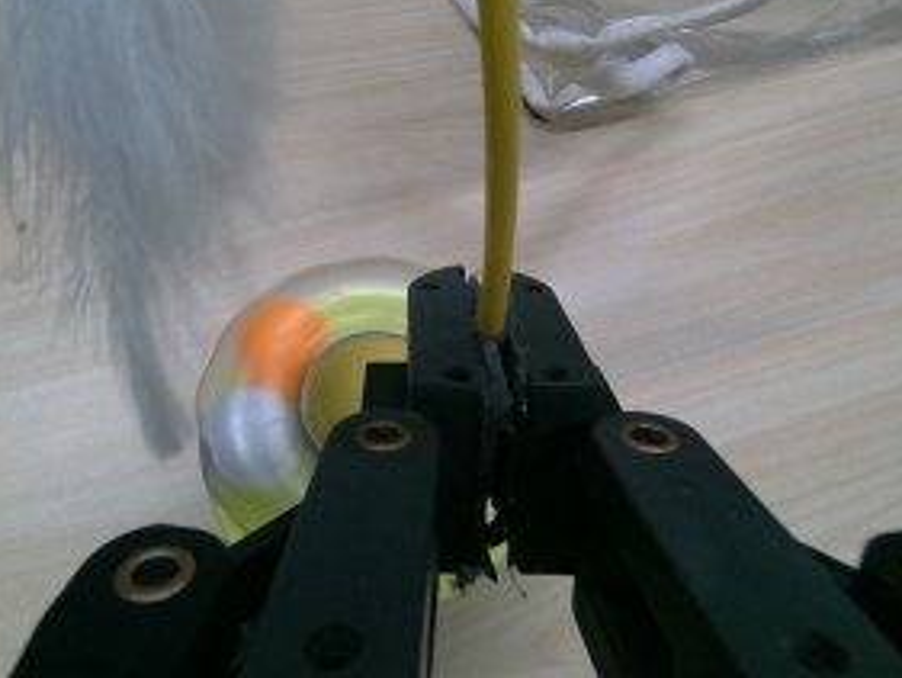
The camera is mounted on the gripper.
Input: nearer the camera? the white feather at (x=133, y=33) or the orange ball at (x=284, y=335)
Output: the orange ball
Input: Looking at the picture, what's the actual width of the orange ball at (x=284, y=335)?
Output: about 19 mm
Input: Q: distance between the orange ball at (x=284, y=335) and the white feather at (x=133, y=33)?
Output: about 196 mm
